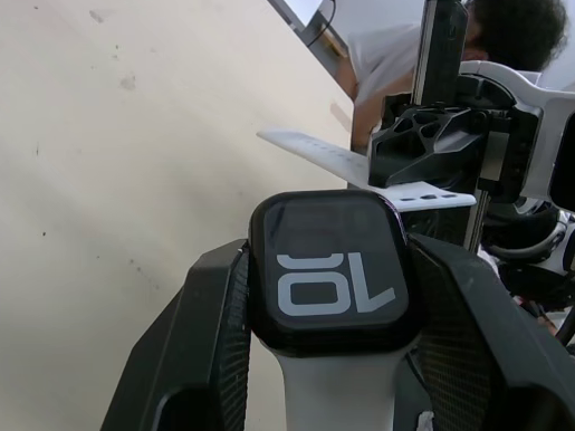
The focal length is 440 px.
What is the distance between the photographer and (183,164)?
10.93 inches

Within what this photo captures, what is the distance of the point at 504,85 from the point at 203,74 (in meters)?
0.247

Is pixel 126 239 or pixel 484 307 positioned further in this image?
pixel 126 239

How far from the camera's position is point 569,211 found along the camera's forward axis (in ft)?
0.540

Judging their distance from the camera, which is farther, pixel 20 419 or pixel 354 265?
pixel 20 419

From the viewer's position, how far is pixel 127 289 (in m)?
0.201

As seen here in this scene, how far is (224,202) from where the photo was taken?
0.949ft

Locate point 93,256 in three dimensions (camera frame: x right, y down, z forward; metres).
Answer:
(-0.086, 0.018, 0.196)

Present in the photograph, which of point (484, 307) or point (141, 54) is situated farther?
point (141, 54)

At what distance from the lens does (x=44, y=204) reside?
0.190m

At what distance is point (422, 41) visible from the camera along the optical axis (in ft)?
0.573

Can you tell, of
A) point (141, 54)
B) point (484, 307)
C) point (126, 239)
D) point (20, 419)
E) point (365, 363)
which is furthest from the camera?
point (141, 54)

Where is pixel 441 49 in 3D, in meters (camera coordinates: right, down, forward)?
(0.061, -0.065, 0.172)

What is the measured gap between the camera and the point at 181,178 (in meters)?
0.269

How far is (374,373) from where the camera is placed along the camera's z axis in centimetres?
8.7

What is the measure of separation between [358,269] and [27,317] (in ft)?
0.437

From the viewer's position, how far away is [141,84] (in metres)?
0.287

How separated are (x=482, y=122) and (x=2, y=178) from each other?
19.5 cm

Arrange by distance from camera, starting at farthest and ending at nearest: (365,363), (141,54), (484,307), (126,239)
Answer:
1. (141,54)
2. (126,239)
3. (365,363)
4. (484,307)

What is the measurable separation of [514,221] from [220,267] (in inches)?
11.67

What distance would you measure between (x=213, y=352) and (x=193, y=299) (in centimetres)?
1.4

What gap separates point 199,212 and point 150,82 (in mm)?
100

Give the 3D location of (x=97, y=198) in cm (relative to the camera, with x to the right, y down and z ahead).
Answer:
(-9.2, -0.8, 21.3)
